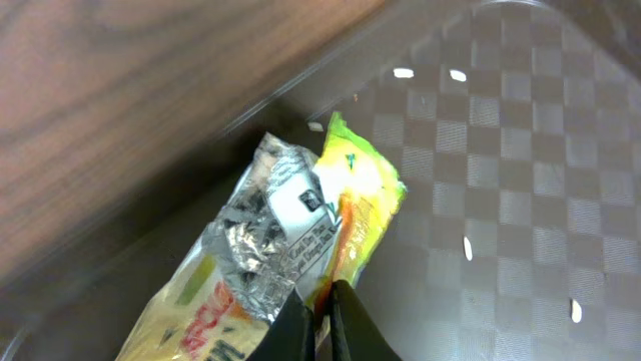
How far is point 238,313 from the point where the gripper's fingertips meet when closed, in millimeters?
24

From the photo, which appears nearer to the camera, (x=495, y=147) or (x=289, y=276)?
(x=289, y=276)

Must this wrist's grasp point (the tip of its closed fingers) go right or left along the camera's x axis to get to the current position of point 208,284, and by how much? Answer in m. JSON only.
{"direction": "left", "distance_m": 0.034}

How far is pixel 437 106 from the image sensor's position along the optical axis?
131 mm

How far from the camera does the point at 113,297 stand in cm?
12.0

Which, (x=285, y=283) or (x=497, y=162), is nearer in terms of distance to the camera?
(x=285, y=283)

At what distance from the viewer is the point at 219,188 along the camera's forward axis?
127mm

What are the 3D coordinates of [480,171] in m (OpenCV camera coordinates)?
(0.060, -0.004, 0.124)

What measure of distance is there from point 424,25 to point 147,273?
0.492 ft

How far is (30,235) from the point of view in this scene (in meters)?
0.13

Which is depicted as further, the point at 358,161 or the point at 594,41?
the point at 594,41

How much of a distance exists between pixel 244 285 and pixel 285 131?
6.2 cm

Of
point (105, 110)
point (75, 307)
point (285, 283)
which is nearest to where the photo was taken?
point (285, 283)

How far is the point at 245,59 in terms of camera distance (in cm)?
14.3

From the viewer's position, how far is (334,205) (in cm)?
9.4

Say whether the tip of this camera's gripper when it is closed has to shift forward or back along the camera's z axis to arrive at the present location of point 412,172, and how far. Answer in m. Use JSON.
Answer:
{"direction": "forward", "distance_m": 0.030}

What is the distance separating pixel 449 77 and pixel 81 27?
0.17m

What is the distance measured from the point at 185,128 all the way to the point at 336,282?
92mm

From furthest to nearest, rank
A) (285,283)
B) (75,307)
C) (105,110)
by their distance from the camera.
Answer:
(105,110) → (75,307) → (285,283)

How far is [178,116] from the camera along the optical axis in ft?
0.45

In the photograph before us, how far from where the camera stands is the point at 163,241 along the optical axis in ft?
0.41

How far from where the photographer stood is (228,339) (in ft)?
0.31

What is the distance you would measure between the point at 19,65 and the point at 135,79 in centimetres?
5.6

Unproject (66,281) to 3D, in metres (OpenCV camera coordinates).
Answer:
(-0.097, 0.038, 0.122)

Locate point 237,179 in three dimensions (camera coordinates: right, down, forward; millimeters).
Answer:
(-33, 0, 128)

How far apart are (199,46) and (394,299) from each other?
0.13 m

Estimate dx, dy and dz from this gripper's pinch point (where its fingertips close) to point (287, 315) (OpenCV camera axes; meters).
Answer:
(-0.007, -0.005, -0.025)
